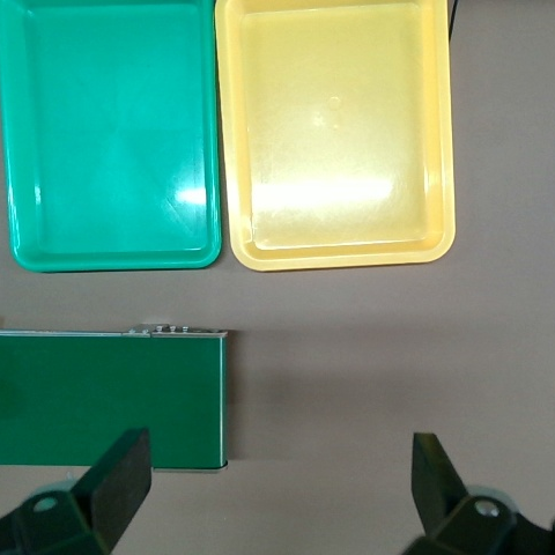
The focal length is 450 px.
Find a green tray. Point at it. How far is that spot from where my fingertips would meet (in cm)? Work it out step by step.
Where the fingertips would meet: pixel (285, 442), depth ≈ 16.4 cm
Green tray: pixel (108, 93), depth ≈ 54.1 cm
Ahead = object depth - fingertip depth = 54.1 - 16.4 = 37.7 cm
Right of the fingertips ≈ -24.1 cm
Down from the fingertips ≈ -28.7 cm
Straight-line distance = sqrt(ahead^2 + right^2 + down^2) = sqrt(37.7^2 + (-24.1)^2 + (-28.7)^2) = 53.2 cm
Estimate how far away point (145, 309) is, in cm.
55.8
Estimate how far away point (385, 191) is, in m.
0.549
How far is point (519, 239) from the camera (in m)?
0.551
